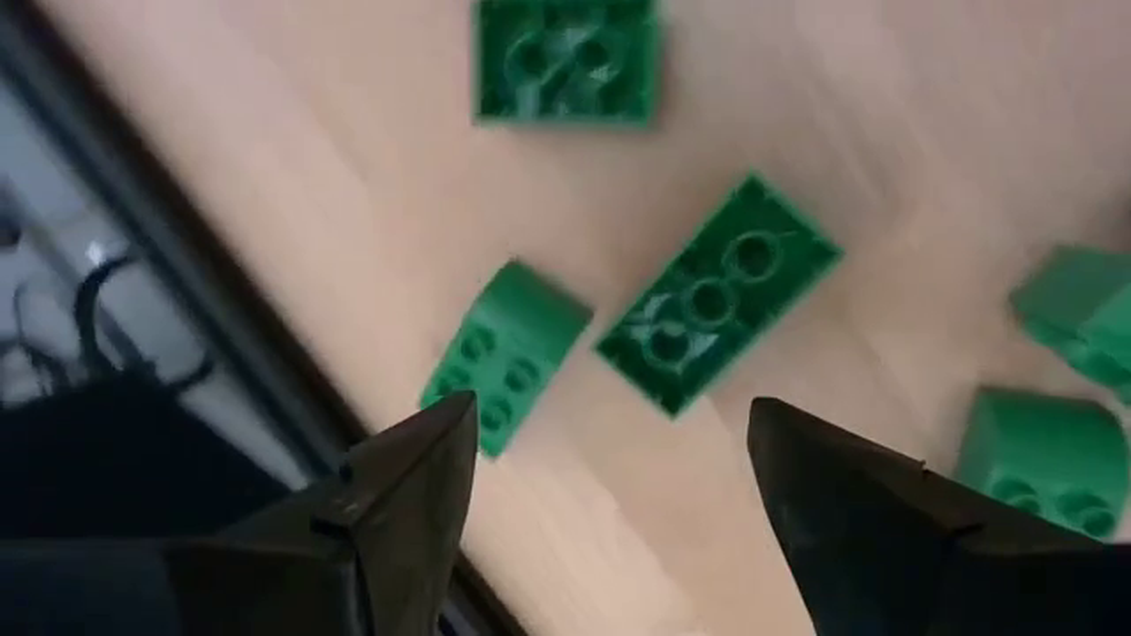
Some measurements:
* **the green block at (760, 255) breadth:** 29 millimeters
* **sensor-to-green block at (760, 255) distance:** 146 millimeters
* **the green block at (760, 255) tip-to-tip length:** 61 millimeters
